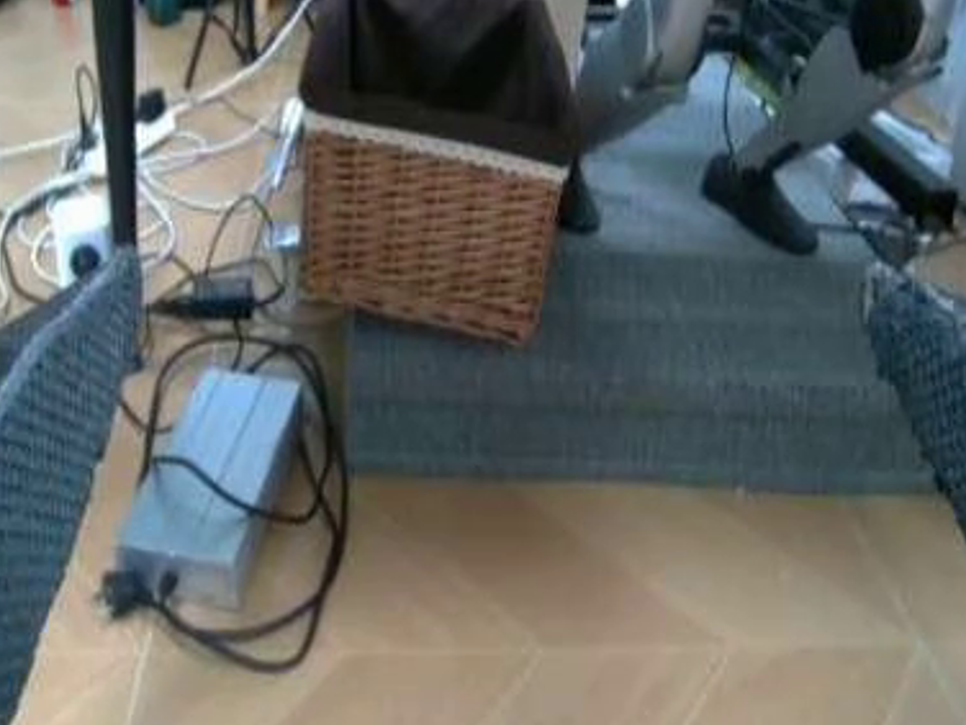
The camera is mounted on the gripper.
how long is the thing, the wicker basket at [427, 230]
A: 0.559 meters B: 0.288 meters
B

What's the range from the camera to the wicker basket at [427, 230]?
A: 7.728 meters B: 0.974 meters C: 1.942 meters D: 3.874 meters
B

